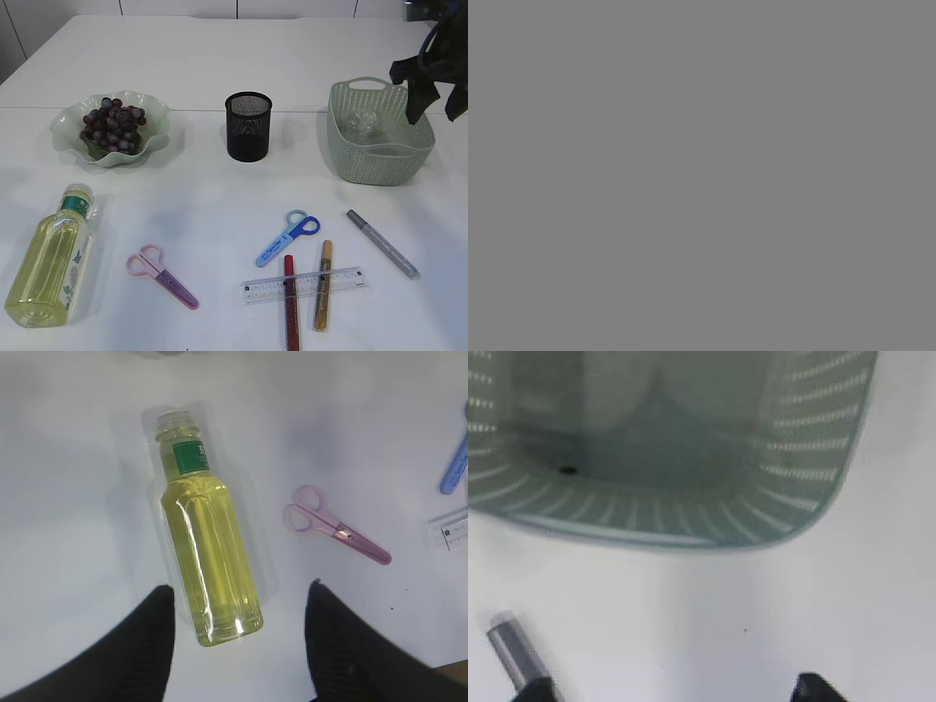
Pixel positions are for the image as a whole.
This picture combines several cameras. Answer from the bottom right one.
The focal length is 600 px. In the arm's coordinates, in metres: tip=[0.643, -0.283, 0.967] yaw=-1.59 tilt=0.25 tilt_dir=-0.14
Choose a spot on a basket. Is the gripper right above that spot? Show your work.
Basket: at (639, 418)
Spot straight below the gripper: (654, 554)
Gap right in the image ≈ -0.006 m
Gap up in the image ≈ 0.064 m
Image right, in the arm's axes = (cos(yaw), sin(yaw)) = (cos(-1.59), sin(-1.59)) = (-0.019, -1.000)
Image up, in the arm's axes = (-sin(yaw), cos(yaw)) = (1.000, -0.019)
Move = gap right * image right + gap up * image up = -0.006 * (-0.019, -1.000) + 0.064 * (1.000, -0.019) = (0.064, 0.005) m
Goal = tip + move = (0.643, -0.283) + (0.064, 0.005) = (0.707, -0.278) m
Length of the move = sqrt(0.064^2 + 0.005^2) = 0.064 m
Lined up (within 0.02 m)? 0.064 >= 0.02, so no
